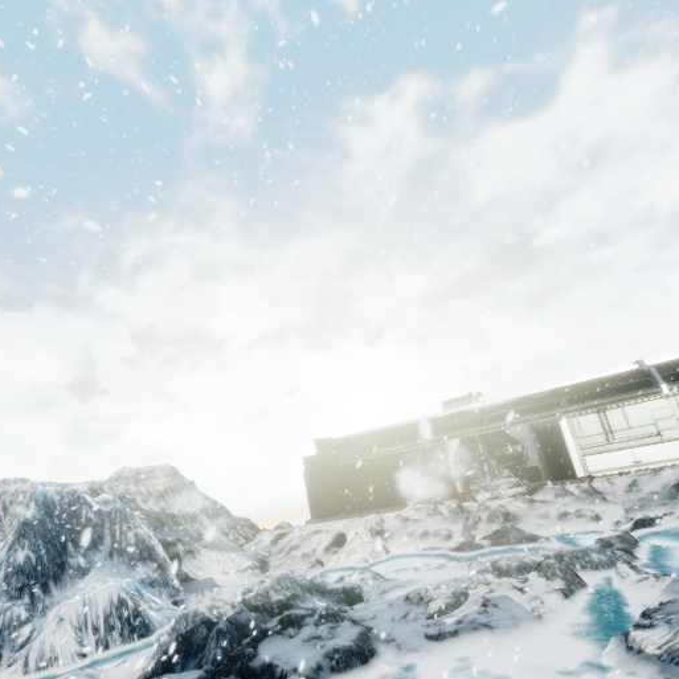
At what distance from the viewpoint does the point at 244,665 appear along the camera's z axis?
7.05 meters

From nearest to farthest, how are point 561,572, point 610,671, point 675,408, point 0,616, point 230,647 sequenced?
1. point 610,671
2. point 230,647
3. point 561,572
4. point 0,616
5. point 675,408

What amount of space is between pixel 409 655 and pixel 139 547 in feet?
42.6

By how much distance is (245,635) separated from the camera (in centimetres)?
774

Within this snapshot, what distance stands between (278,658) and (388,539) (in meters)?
10.2

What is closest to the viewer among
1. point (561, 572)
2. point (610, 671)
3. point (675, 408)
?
point (610, 671)

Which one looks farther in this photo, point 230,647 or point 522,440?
point 522,440

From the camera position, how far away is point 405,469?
72.4 feet

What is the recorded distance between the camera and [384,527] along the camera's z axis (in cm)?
1710

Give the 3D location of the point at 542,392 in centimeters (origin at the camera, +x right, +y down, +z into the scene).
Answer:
(1060, 301, 2256)

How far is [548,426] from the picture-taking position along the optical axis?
1970cm

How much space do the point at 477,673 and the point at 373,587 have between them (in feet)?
16.8

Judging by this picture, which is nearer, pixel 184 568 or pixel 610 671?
pixel 610 671

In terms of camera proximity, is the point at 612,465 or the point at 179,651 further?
the point at 612,465

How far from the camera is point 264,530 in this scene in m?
22.0

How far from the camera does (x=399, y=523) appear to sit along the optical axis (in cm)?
1721

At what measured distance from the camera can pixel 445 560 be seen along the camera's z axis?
1368 centimetres

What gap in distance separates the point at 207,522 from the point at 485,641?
1732 centimetres

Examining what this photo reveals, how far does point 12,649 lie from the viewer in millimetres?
10568

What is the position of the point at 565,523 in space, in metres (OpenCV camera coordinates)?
(7.67, 6.39, 14.27)

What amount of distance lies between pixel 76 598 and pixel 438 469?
53.4 ft

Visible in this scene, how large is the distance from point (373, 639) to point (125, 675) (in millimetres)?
5341

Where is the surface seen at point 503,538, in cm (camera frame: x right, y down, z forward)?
(535, 661, 1359)
